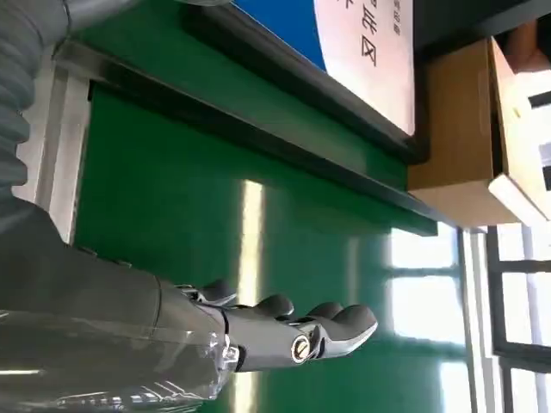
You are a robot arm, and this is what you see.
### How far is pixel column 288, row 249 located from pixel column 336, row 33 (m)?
About 0.209 m

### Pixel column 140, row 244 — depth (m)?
About 0.271 m

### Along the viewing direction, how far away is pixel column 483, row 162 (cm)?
About 40.7 cm

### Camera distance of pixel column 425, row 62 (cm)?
About 49.6 cm

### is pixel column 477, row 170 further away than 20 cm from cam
Yes

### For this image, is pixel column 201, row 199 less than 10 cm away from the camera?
No

